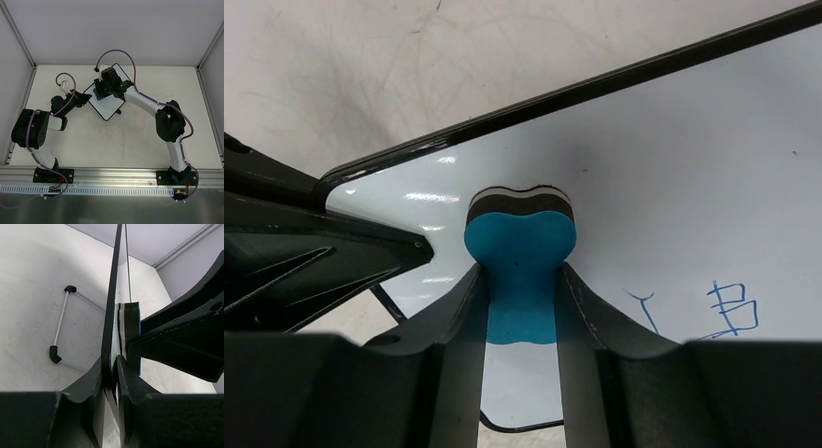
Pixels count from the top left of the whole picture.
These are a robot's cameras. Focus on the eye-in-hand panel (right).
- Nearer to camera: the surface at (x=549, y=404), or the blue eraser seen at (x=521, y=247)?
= blue eraser seen at (x=521, y=247)
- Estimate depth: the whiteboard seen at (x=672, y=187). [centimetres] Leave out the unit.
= 14.0
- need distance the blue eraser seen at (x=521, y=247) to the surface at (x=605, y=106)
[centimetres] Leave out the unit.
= 5.7
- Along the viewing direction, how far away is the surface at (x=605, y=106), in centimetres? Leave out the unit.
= 12.0
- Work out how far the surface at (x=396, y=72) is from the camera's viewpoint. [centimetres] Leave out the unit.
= 29.7
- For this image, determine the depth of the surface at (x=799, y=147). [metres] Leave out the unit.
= 0.131
